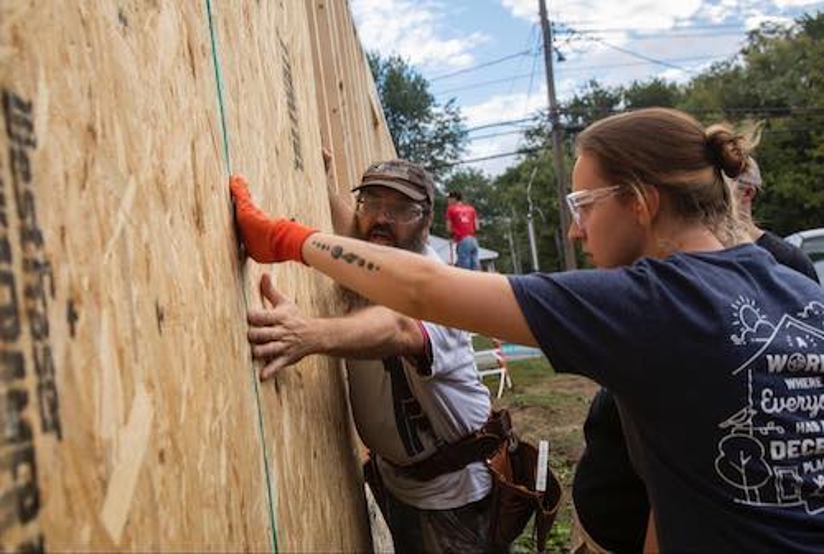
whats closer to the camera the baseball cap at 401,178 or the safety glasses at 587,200 The safety glasses.
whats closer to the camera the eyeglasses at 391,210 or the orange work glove The orange work glove.
